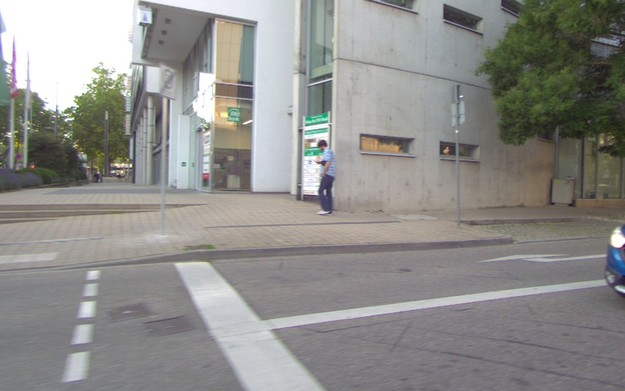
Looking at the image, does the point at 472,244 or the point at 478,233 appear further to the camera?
the point at 478,233

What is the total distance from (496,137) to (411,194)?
9.83 feet

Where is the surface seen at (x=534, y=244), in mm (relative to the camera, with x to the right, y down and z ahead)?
(5028, 1065, 9706)

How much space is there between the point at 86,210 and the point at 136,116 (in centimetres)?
3260

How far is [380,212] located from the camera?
12480mm

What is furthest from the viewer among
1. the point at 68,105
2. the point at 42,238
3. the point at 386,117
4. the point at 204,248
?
the point at 68,105

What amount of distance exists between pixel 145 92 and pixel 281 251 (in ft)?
81.4

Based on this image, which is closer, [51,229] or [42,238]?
[42,238]

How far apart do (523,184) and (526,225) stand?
5.53 m

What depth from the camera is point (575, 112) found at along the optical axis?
12.4 meters

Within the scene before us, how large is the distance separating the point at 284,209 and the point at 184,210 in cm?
262

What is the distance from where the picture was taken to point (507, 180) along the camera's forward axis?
16.4 m

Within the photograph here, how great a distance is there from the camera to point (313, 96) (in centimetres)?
1409

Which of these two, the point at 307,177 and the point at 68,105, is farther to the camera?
the point at 68,105

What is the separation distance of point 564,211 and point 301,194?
9971 mm

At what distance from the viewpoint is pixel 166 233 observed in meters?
8.60

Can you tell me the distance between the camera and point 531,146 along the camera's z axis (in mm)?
17574

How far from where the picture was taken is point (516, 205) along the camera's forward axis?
55.4ft

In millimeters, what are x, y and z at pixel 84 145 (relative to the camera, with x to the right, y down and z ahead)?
(-40011, -8358, 74277)

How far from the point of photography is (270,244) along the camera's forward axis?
306 inches

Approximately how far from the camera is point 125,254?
6.87m

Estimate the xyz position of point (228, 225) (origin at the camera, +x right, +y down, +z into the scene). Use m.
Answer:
(-1.84, 0.63, 9.31)

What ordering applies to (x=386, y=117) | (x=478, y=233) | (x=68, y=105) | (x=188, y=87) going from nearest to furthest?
(x=478, y=233) < (x=386, y=117) < (x=188, y=87) < (x=68, y=105)
